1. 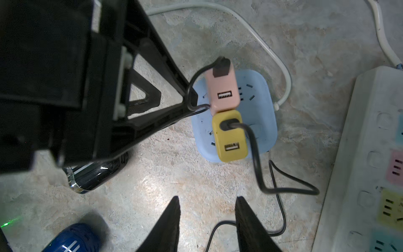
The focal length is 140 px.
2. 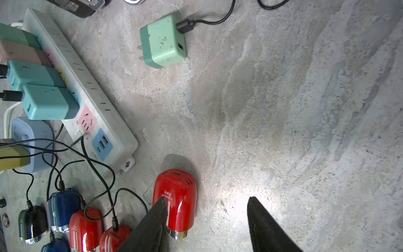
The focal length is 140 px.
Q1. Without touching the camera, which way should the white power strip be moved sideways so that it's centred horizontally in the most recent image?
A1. right

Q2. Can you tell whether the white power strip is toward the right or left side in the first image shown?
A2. right

